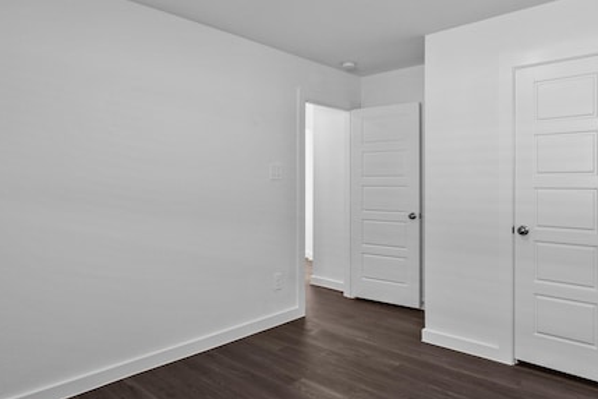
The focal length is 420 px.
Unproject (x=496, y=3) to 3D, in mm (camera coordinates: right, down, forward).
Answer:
(1359, -1342, 2732)

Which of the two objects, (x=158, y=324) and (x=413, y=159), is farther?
(x=413, y=159)

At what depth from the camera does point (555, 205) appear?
2765mm

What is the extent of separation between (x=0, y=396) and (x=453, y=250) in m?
3.02

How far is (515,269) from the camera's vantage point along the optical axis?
296 centimetres

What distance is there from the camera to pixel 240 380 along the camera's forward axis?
9.38 ft

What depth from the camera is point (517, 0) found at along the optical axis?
2.68 metres

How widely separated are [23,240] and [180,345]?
131cm

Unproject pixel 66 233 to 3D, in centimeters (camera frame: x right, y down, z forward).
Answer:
(-140, 20, 264)

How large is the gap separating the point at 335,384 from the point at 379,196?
2.17m

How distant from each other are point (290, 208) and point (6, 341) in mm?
2284

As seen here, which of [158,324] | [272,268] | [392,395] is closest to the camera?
[392,395]

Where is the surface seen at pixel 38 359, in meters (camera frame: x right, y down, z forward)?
(-1.49, 0.91, 2.56)

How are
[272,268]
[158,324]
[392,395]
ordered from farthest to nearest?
[272,268] → [158,324] → [392,395]

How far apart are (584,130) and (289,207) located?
243cm

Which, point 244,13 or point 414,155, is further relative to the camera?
point 414,155

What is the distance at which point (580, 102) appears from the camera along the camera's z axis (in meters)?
2.62

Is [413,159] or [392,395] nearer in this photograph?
[392,395]

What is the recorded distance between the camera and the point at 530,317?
9.54 feet

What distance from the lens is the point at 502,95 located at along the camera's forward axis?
2.94 meters

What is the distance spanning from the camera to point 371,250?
14.9 ft

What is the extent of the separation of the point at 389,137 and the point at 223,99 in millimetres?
1834

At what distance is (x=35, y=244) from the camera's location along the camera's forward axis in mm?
2526
